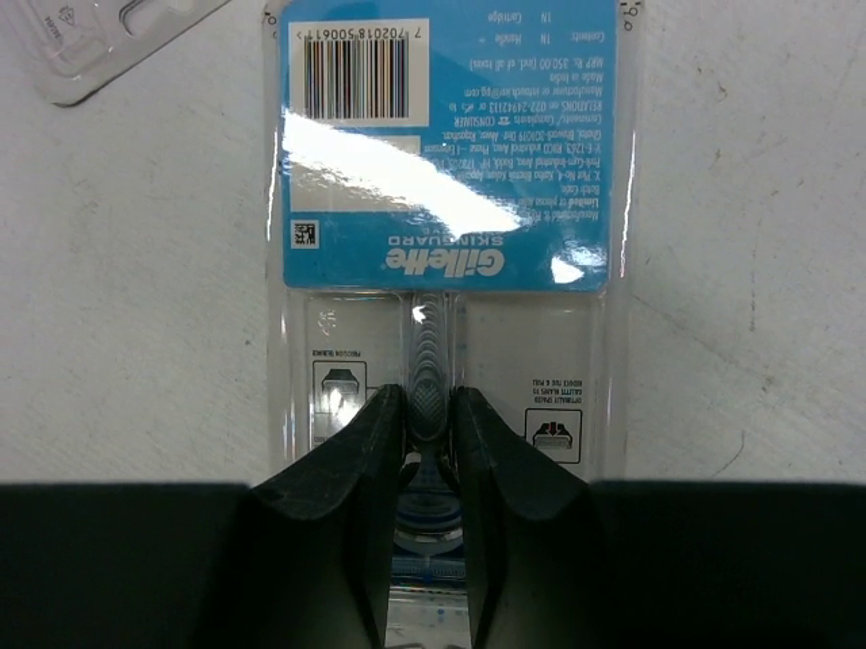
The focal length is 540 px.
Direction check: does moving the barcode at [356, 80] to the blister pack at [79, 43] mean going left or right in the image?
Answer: left
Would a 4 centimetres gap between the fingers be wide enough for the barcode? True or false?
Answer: true
